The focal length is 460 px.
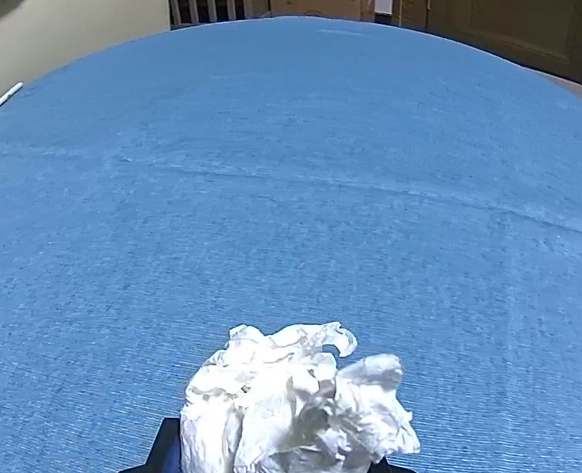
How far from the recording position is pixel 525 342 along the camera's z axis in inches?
8.82

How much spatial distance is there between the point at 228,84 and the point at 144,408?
0.364 meters

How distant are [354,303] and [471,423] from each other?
3.56 inches

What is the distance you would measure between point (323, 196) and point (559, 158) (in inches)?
9.25

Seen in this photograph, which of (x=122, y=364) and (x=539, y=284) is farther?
(x=539, y=284)

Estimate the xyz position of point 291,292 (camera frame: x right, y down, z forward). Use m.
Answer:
(0.000, 0.031, 0.253)

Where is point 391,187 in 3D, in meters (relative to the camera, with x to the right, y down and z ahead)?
(0.071, -0.036, 0.324)

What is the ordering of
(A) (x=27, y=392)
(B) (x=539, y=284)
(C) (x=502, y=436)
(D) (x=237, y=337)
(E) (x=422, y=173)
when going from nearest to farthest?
(D) (x=237, y=337) < (C) (x=502, y=436) < (A) (x=27, y=392) < (B) (x=539, y=284) < (E) (x=422, y=173)

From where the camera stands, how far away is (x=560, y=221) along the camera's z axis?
30.0cm

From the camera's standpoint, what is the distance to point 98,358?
0.222m

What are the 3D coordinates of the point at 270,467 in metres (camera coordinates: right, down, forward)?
(-0.004, 0.046, 0.083)

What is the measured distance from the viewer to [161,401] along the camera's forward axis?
0.668ft

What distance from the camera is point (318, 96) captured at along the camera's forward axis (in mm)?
440

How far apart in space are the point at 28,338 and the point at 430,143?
33.5 centimetres

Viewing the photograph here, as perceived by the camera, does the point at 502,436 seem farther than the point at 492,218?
No

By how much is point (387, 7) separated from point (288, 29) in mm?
2062

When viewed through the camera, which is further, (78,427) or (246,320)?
(246,320)

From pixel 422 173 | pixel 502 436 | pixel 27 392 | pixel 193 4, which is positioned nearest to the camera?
pixel 502 436

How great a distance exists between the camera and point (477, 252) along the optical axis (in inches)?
10.86

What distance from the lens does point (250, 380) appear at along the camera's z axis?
0.102 meters

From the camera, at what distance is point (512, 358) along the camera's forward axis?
0.217 metres

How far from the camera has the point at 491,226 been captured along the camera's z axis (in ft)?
0.963

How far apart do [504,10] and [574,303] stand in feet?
8.202
